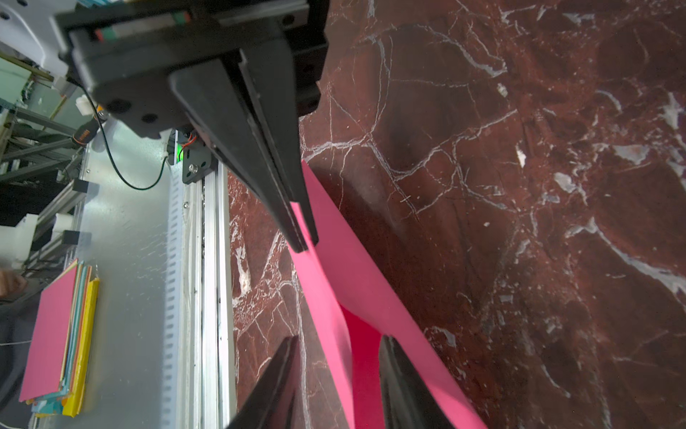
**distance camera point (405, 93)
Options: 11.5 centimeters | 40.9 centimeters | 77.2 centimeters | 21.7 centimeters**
21.7 centimeters

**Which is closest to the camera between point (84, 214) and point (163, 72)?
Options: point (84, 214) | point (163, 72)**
point (163, 72)

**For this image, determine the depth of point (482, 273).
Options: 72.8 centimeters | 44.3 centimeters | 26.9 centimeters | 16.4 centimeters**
16.4 centimeters

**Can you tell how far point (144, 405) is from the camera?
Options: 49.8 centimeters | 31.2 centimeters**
31.2 centimeters

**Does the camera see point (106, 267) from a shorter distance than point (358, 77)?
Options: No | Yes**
No

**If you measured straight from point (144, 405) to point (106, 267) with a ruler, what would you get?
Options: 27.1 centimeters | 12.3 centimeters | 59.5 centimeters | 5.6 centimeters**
27.1 centimeters

